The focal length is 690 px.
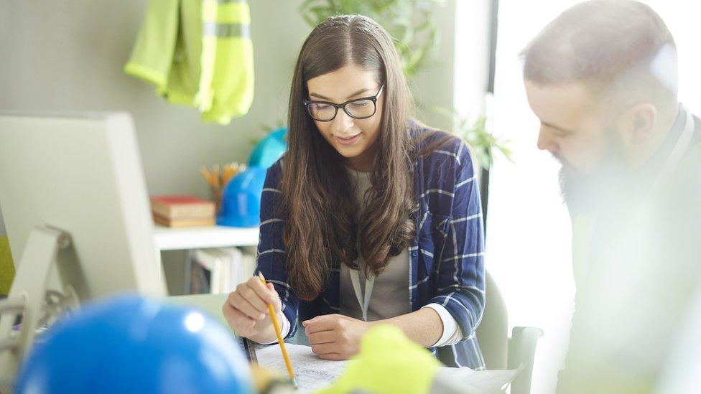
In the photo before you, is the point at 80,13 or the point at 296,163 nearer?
the point at 296,163

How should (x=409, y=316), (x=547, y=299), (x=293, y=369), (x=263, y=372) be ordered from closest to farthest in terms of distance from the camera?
(x=263, y=372) < (x=293, y=369) < (x=409, y=316) < (x=547, y=299)

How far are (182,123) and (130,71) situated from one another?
18.0 inches

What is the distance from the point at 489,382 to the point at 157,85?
7.56 ft

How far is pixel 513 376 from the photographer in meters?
1.03

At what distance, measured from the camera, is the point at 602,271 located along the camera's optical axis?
1.00 meters

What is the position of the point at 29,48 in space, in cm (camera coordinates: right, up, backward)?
(-132, 61, -284)

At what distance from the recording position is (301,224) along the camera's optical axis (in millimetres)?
1498

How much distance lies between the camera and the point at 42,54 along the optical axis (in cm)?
286

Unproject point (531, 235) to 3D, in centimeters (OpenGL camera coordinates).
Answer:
(70, -15, -264)

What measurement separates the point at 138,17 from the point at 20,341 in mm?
2467

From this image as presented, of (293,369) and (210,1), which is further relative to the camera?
(210,1)

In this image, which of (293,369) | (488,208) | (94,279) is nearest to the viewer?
(94,279)

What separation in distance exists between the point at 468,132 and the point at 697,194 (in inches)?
77.7

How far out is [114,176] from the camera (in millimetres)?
634

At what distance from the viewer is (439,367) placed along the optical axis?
599mm

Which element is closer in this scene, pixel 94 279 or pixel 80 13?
pixel 94 279

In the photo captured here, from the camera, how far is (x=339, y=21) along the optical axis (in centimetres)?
150

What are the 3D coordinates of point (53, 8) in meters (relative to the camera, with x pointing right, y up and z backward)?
(-1.23, 0.78, -2.85)

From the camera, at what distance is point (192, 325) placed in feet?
1.60

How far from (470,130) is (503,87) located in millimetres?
284

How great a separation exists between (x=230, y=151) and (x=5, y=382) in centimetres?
244

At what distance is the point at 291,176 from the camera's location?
154cm
